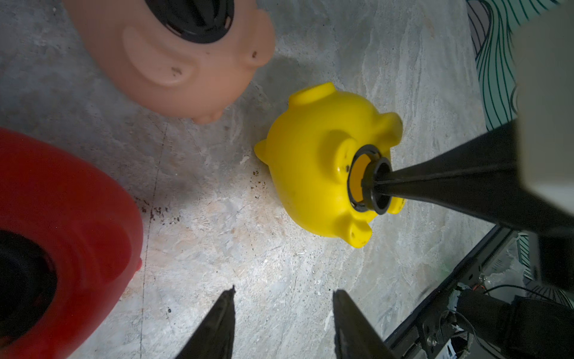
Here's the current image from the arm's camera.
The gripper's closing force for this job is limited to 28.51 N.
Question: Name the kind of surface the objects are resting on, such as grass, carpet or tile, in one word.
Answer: Tile

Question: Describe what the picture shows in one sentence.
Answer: A yellow pig-shaped object with a round opening sits on a pale stone-like surface near a peach-pink one and a partly visible red one, with a dark tool reaching in from the right.

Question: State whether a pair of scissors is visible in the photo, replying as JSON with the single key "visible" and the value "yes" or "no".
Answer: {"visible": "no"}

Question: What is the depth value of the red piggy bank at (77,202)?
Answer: I'd say 86 mm.

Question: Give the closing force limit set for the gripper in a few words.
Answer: 28.51 N

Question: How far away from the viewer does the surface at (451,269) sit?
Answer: Its depth is about 364 mm.

